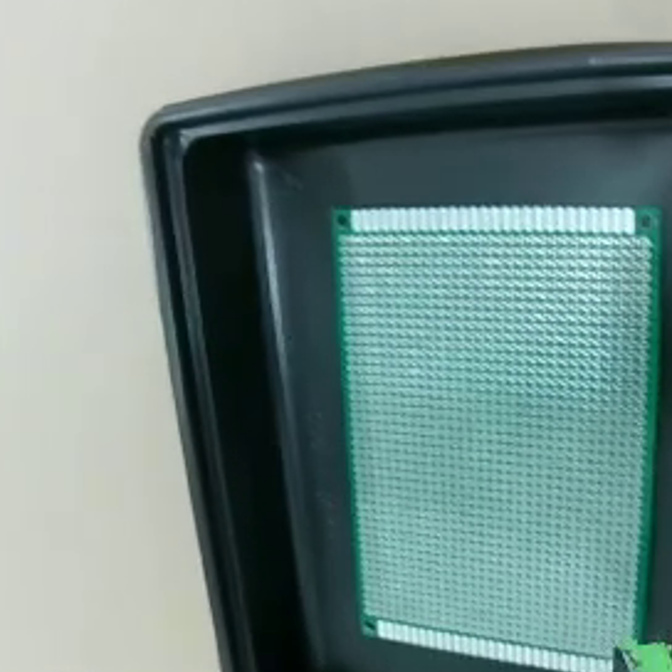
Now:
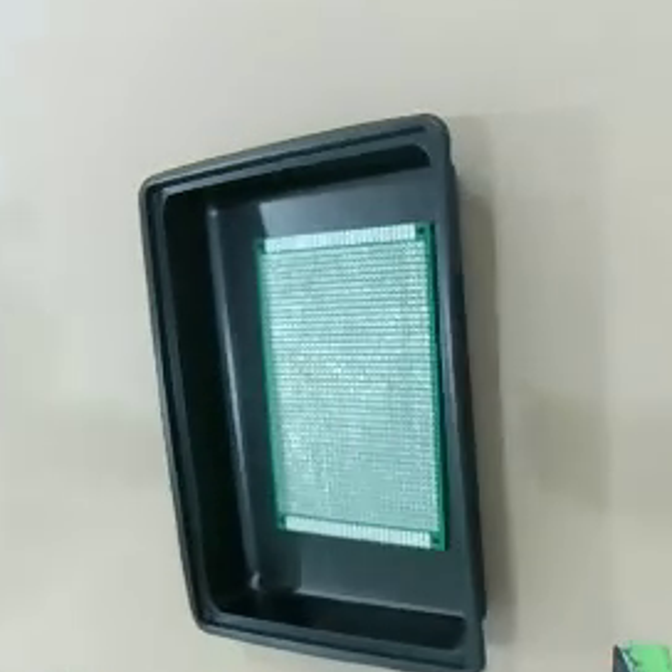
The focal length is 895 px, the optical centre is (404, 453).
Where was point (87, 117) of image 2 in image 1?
[34, 8]
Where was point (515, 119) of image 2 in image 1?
out of view
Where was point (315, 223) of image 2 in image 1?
[447, 195]
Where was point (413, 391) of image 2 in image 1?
[612, 457]
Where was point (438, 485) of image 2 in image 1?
[641, 595]
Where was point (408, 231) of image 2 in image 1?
[623, 219]
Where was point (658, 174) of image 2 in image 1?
out of view
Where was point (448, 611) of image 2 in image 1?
out of view
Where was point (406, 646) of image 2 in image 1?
out of view
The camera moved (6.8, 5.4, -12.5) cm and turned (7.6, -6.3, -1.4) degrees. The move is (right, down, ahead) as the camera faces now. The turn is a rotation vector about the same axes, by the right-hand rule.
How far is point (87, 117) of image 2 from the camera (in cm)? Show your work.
In image 1: (34, 8)
Lens distortion: too large to triangulate
Depth by eye ≈ 39.0 cm
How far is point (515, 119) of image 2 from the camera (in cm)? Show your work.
In image 1: out of view, so can't triangulate
Depth by eye ≈ 28.6 cm
